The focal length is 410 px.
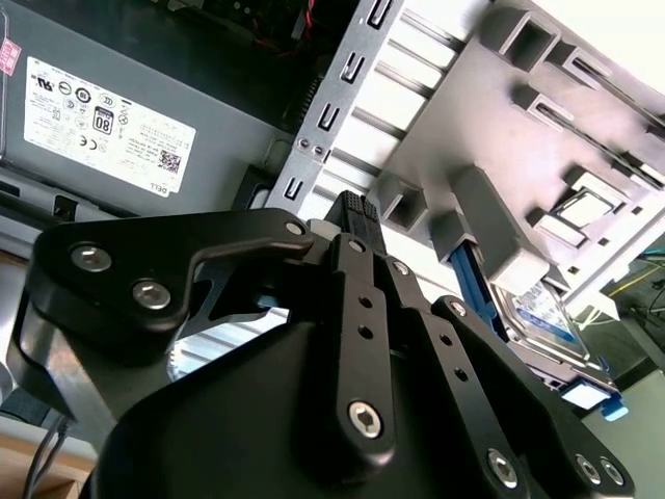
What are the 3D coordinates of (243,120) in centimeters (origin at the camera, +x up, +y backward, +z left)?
(6.0, -19.2, 4.1)

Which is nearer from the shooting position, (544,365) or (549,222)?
(544,365)

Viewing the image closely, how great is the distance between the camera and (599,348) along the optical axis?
5.372 ft

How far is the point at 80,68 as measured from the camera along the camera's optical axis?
182 mm

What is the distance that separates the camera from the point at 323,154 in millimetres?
184

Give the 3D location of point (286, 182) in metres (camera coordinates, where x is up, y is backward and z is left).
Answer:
(0.030, -0.192, 0.021)

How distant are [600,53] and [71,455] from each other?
3.861 feet

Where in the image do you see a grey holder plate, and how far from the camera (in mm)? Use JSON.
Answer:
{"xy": [489, 125], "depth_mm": 340}

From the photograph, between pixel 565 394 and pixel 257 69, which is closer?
pixel 257 69

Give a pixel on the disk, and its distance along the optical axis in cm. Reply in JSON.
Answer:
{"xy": [535, 306], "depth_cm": 32.6}

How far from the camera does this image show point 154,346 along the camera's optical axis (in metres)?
0.069

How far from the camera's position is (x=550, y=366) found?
0.279 meters

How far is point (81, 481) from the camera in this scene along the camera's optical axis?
3.031ft

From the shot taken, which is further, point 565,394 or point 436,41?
point 436,41

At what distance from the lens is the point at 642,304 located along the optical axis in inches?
59.09

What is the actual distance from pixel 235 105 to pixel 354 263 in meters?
0.116

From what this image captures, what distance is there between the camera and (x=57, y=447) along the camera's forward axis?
1.775 ft

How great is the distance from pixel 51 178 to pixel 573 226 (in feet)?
1.344

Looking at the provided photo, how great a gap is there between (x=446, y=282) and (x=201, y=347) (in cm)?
30.2
